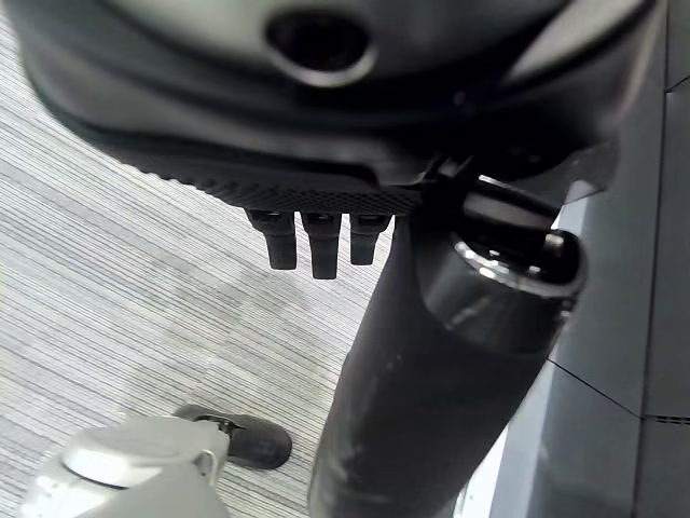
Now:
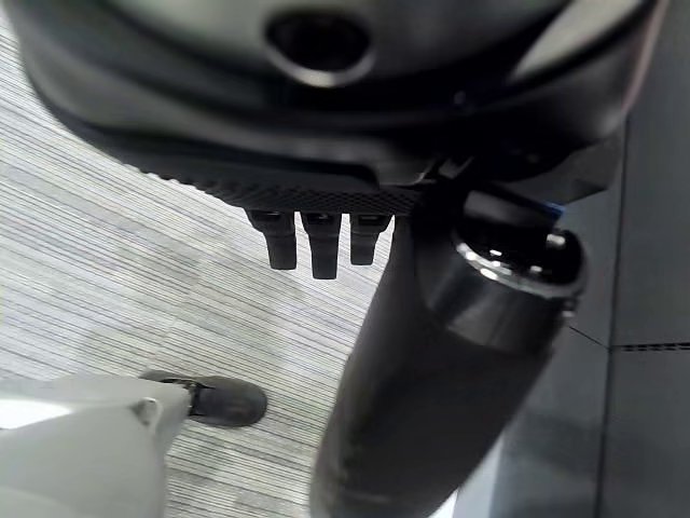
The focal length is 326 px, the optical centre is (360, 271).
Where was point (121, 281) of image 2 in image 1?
[172, 318]
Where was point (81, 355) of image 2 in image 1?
[127, 386]
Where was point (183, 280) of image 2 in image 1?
[227, 319]
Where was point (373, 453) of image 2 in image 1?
on the gripper
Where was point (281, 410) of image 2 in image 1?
[304, 455]
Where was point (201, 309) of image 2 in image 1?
[239, 348]
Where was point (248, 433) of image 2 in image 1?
[272, 476]
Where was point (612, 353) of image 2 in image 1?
[645, 423]
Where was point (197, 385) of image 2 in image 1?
[230, 424]
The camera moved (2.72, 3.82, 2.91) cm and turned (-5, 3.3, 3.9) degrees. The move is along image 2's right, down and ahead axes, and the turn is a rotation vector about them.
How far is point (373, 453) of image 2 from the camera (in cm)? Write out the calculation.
Same point in image 1: it moves with the camera, so can't triangulate
Depth ~ 6.8 cm
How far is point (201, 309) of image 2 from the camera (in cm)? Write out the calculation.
Same point in image 1: (239, 348)
Lens distortion: small
With the camera's turn undone = (239, 348) rotated by (5, -3.3, -3.9) degrees = (224, 329)
Disparity in x = 224 - 201 = 23 px
Pixels from centre = 224 - 360 = -136 px
Depth = (focal length * move right - pixels from centre * move ahead) / disparity = (326 * 2.72 - (-136) * 2.91) / 23 = (886.72 - (-395.76)) / 23 = 1282.48 / 23 = 55.8 cm
